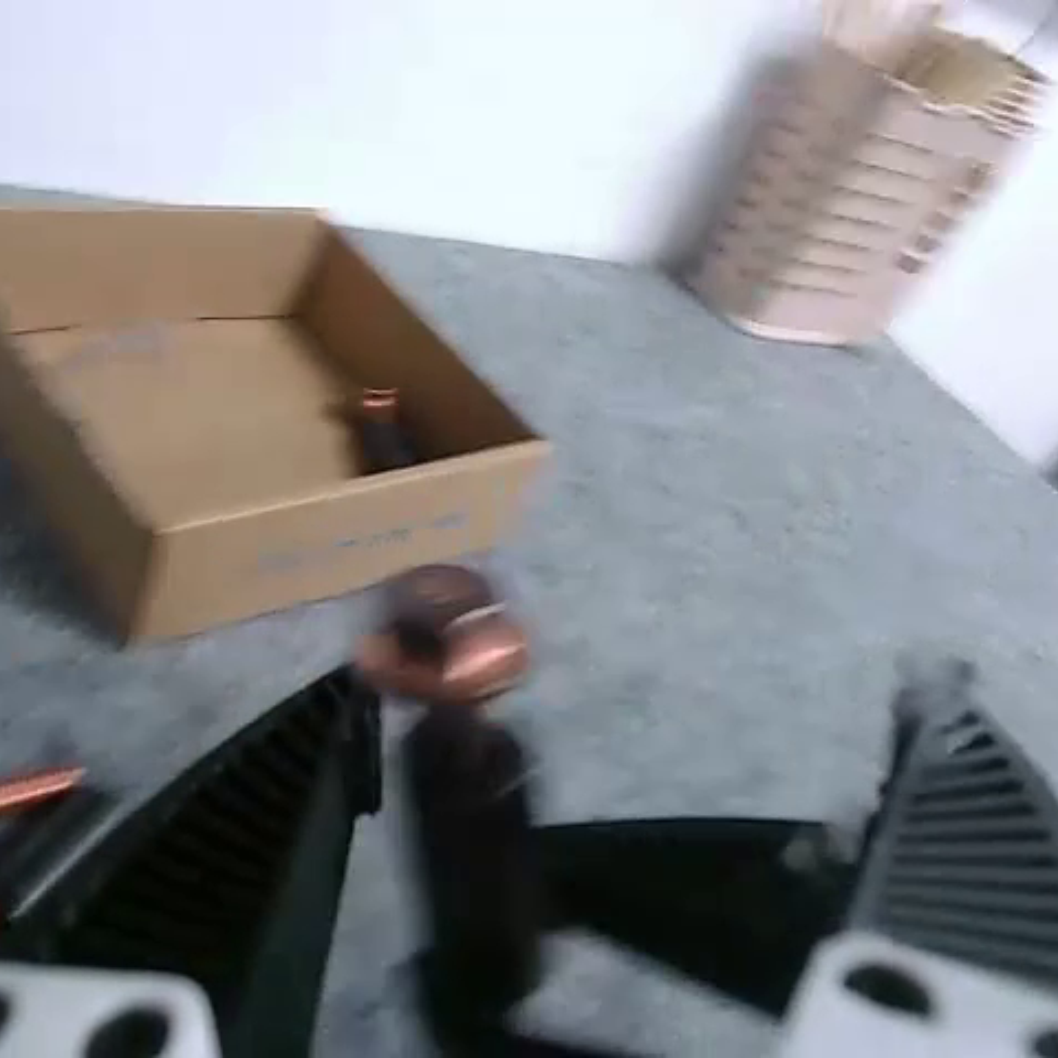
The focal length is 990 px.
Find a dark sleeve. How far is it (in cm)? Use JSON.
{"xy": [470, 847], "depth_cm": 12.4}
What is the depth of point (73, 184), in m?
0.464
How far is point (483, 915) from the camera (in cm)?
12.4
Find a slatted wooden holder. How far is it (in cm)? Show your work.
Pixel: (862, 177)
Edge pixels: (772, 120), (946, 240)
Apparent size = √((946 - 772)² + (240 - 120)²) = 211 px
Real size ≈ 13.4 cm
Distance = focal length · real size / apparent size = 990 · 13.4 / 211 = 62.9 cm
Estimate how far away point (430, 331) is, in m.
0.391
